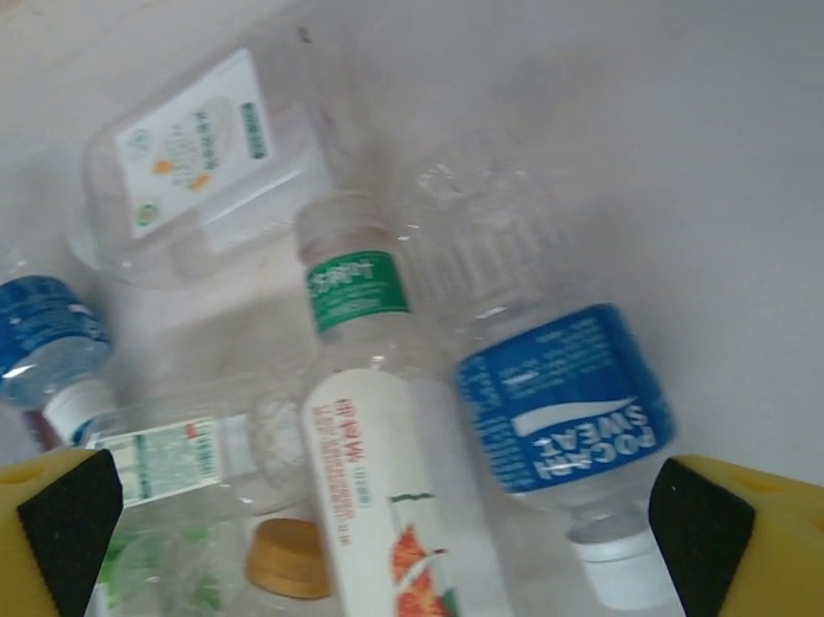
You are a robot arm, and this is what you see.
**Would lifting the white label at 202,141 straight up in the picture leave it on the right side of the image?**
no

**If you were aiming the camera, would you swing it left or right to put the white label at 202,141 dead centre?**
left

**If the wrist camera were remounted upside down, on which side of the gripper would the blue-labelled bottle at 38,345 show up in its photos, right or left?**
right

**Sideways bump of the blue-labelled bottle at 38,345 with the gripper: leading edge is right or left, camera view?**
left

